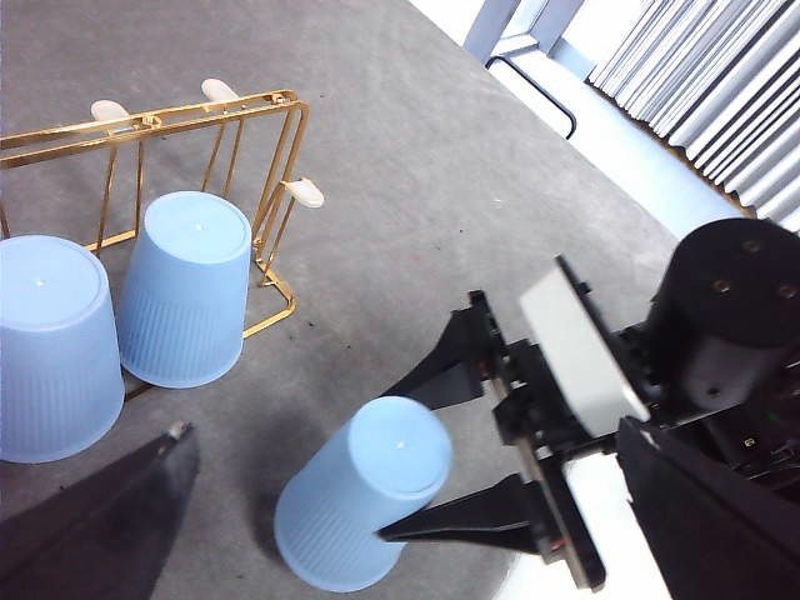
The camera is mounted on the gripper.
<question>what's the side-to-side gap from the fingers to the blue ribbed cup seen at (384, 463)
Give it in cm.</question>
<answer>left by 1.3 centimeters</answer>
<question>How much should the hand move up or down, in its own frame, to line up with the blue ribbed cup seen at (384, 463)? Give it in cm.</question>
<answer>down by 10.2 centimeters</answer>
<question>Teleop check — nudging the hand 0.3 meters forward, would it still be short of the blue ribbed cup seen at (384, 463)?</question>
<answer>no</answer>
